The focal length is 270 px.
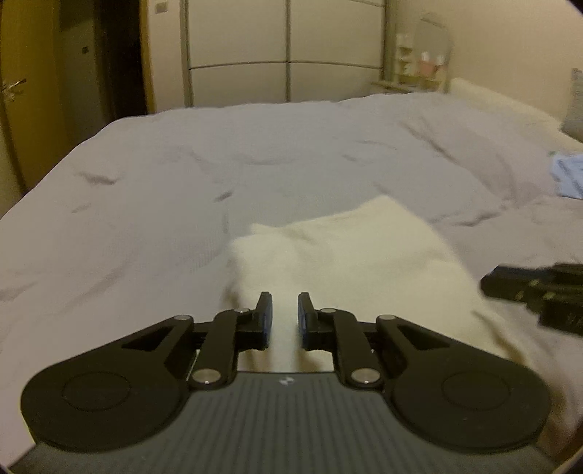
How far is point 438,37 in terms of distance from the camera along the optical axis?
141.9cm

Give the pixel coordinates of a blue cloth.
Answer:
(568,175)

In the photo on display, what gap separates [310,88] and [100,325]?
2237mm

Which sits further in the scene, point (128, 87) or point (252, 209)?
point (128, 87)

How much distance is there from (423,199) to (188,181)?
421mm

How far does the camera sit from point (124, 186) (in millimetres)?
449

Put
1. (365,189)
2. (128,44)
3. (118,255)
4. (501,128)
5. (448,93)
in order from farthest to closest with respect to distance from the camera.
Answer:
(128,44)
(448,93)
(501,128)
(365,189)
(118,255)

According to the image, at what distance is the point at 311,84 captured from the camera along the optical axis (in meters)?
1.977

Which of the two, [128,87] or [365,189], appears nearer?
[365,189]

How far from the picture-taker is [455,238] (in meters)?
0.339

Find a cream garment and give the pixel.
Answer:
(346,252)

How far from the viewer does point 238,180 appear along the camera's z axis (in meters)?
0.464

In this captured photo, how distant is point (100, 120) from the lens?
93.09 inches

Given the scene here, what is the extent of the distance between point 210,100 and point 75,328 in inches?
79.01

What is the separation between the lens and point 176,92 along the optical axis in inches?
66.60

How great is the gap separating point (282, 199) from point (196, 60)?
6.030 ft

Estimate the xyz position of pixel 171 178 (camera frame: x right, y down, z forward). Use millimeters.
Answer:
(-217, -108, 469)

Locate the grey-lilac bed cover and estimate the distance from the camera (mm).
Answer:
(182, 175), 481 mm

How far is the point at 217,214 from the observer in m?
0.381

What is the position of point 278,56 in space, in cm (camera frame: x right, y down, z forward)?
(-6.1, -139.0, 176.8)
